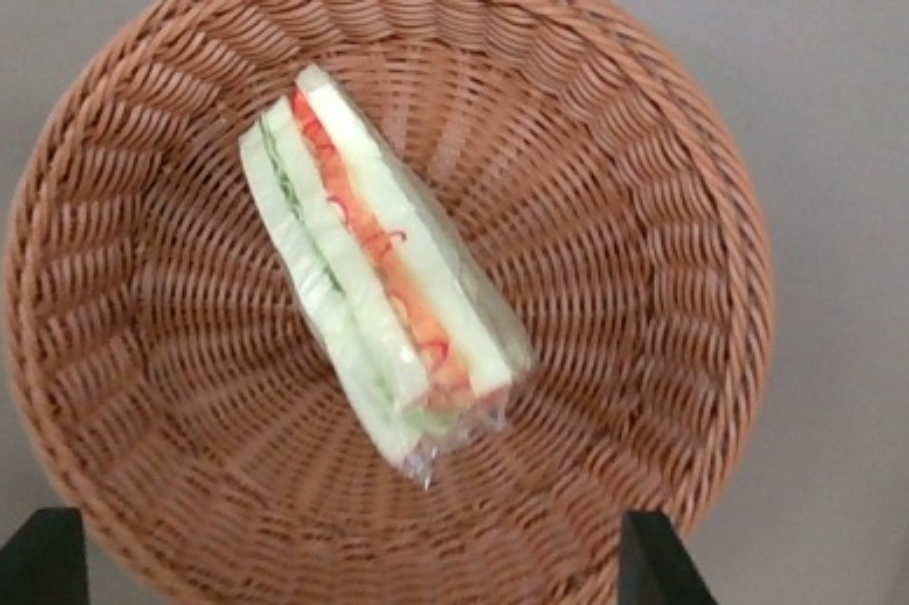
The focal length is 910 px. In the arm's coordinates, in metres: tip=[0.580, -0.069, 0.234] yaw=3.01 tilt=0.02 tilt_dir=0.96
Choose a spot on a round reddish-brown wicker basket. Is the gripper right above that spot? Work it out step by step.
Round reddish-brown wicker basket: at (178, 395)
Where the gripper would land: (387, 339)
Offset right in the picture ≈ -0.097 m
Offset up in the picture ≈ -0.058 m
Picture right, in the arm's axes = (cos(yaw), sin(yaw)) = (cos(3.01), sin(3.01)) = (-0.991, 0.131)
Picture up, in the arm's axes = (-sin(yaw), cos(yaw)) = (-0.131, -0.991)
Move = offset right * picture right + offset up * picture up = -0.097 * (-0.991, 0.131) + (-0.058) * (-0.131, -0.991) = (0.104, 0.045) m
Goal = tip + move = (0.580, -0.069) + (0.104, 0.045) = (0.684, -0.024) m
Distance to move = sqrt(0.104^2 + 0.045^2) = 0.113 m
Lined up (within 0.02 m)? 0.113 >= 0.02, so no
